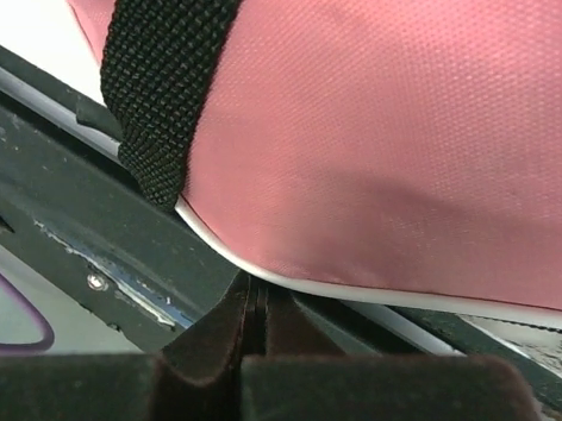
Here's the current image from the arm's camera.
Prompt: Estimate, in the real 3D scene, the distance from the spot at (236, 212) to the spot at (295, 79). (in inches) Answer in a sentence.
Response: The spot at (295, 79) lies at a distance from the spot at (236, 212) of about 1.6 inches.

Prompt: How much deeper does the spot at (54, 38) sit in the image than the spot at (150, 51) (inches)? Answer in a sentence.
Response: Relative to the spot at (150, 51), the spot at (54, 38) is further back by 2.0 inches.

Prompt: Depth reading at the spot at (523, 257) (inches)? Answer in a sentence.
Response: In camera coordinates, the spot at (523, 257) has a depth of 3.5 inches.

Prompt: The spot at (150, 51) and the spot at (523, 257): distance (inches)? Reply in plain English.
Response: Straight-line distance, the spot at (150, 51) to the spot at (523, 257): 3.3 inches.

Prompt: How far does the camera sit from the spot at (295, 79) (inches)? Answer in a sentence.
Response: From the look of it, the spot at (295, 79) is 3.3 inches from the camera.

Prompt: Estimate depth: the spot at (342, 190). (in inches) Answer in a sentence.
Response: The spot at (342, 190) sits 3.7 inches from the camera.

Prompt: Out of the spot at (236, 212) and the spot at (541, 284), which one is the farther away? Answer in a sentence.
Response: Of the spot at (236, 212) and the spot at (541, 284), the one sitting further away is the spot at (236, 212).

